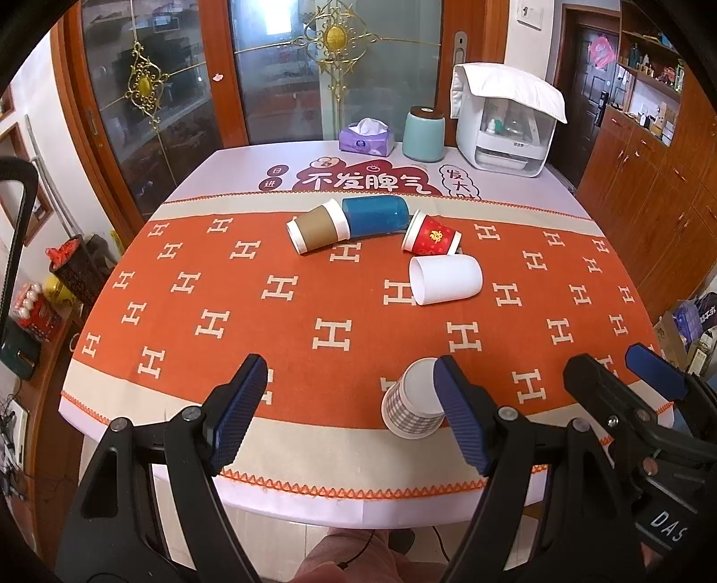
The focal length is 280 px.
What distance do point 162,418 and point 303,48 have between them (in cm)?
94.3

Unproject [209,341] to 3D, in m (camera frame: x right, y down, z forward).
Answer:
(-0.206, 0.085, 0.353)

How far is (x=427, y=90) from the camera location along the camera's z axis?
698mm

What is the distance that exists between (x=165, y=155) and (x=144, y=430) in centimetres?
122.7

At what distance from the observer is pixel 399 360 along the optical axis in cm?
33.7

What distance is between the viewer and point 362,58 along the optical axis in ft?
2.051

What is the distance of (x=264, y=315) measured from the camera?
1.258ft

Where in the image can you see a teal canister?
(424, 134)

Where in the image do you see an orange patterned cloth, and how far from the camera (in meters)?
(269, 323), 0.375 meters

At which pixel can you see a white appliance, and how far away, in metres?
(507, 130), 0.579 metres

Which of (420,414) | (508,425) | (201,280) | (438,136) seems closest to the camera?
(508,425)

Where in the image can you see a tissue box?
(366, 139)

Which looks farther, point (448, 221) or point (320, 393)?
point (448, 221)

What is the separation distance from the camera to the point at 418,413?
0.720 feet

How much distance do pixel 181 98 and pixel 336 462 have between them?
1155 millimetres

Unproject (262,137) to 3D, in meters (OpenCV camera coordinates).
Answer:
(-0.310, -0.504, 0.828)

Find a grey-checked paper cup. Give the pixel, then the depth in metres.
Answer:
[410,406], 0.222 metres

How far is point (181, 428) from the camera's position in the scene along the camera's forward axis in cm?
6.7

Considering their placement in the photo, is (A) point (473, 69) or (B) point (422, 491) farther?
(A) point (473, 69)

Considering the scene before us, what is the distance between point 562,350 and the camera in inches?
12.85

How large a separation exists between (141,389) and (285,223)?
1.295ft

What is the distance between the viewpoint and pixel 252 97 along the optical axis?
70.8 centimetres
